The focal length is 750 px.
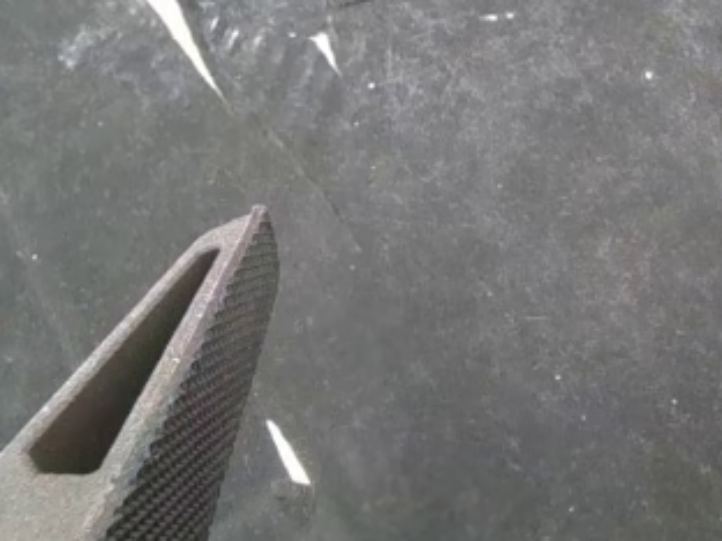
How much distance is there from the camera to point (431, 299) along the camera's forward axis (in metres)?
0.219

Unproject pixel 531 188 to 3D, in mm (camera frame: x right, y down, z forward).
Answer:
(51, -24, 219)

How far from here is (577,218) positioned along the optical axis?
0.696 ft

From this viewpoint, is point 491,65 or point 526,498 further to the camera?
point 491,65

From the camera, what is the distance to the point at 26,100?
0.283 m

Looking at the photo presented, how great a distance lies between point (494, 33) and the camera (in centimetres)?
23.8

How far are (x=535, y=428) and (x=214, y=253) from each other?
0.380 ft

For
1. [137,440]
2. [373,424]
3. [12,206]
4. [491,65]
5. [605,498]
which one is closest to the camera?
[137,440]

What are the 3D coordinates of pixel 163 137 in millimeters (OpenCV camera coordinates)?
(-63, -44, 262)

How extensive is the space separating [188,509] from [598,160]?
0.532 ft

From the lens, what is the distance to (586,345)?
201 millimetres

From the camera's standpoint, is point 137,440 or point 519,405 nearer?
point 137,440

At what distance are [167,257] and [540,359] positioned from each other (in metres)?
0.121

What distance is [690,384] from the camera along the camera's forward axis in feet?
0.621

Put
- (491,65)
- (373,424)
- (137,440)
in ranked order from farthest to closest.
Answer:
(491,65)
(373,424)
(137,440)

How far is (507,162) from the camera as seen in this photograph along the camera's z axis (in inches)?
8.82

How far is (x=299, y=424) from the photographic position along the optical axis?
0.221 metres

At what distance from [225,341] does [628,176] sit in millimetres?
144

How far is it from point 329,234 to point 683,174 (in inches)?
4.22

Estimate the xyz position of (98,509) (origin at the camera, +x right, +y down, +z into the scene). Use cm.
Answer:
(-2.5, 2.4, 7.9)

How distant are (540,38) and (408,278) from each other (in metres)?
0.087

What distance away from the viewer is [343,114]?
246 millimetres
